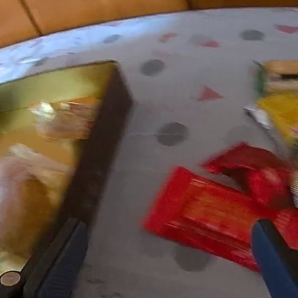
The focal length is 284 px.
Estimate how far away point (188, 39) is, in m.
0.384
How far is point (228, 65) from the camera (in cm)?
32.9
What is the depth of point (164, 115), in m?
0.298
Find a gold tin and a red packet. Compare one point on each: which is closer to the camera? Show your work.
Gold tin: at (101, 155), depth ≈ 24.6 cm
Red packet: at (212, 220), depth ≈ 19.7 cm
Comparison: 19.7 < 24.6
Answer: red packet
